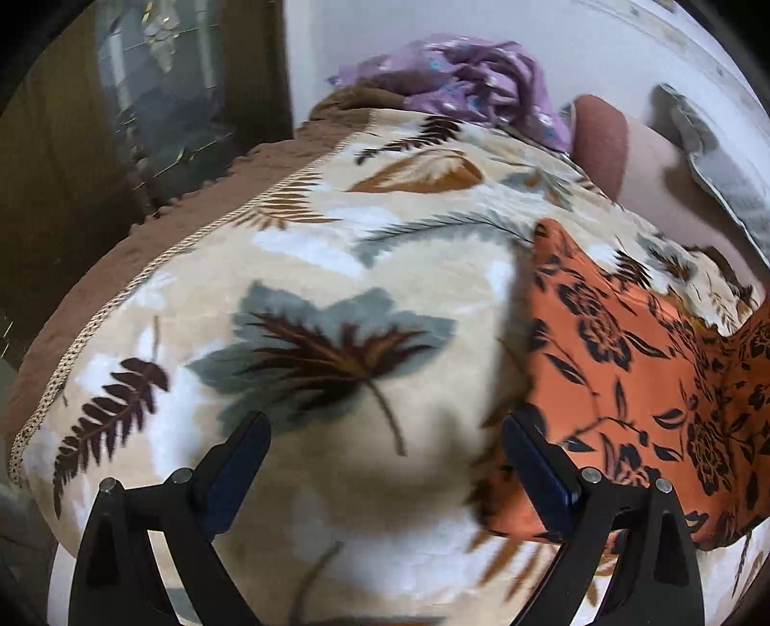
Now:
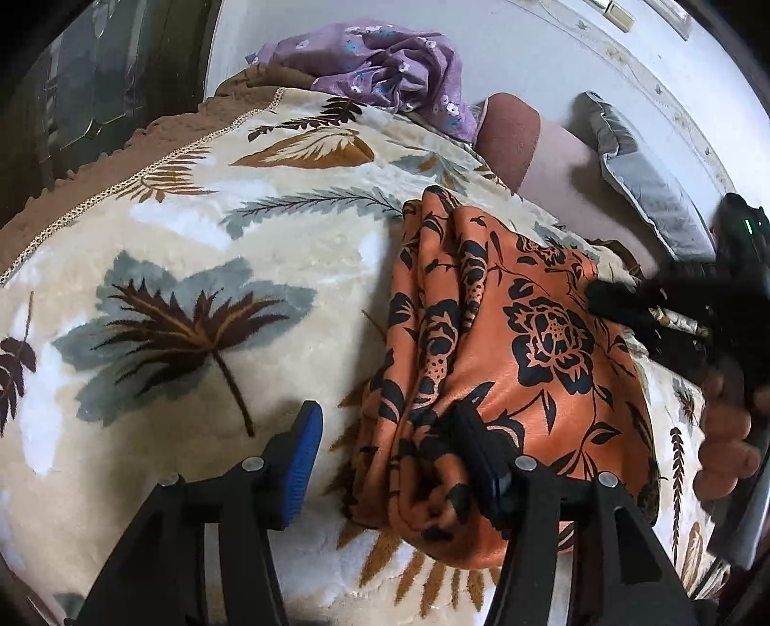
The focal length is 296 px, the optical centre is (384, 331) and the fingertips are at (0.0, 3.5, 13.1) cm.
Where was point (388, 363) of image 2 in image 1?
[527, 387]
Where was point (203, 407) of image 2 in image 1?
[358, 430]
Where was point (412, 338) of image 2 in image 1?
[551, 364]
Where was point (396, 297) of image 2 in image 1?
[533, 323]
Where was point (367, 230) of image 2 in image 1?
[492, 257]
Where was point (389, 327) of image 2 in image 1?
[527, 353]
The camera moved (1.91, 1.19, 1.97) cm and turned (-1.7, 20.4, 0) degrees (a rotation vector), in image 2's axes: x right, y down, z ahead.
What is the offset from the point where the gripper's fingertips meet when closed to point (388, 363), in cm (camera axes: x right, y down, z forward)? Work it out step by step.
Same point in image 1: (527, 387)
Lens distortion: too large to triangulate
Estimated depth ≈ 13.6 cm
Right of the camera = (x − centre x) × depth / focal length = (388 − 384) × 13.6 / 296 = 0.2 cm
Down from the camera = (y − centre y) × depth / focal length = (363 − 331) × 13.6 / 296 = 1.5 cm
From the fingertips = (right, down, depth) − fingertips = (0.2, 1.5, 13.6) − (0.0, 3.5, 13.1) = (0.2, -2.0, 0.5) cm
Between the fingers? maybe
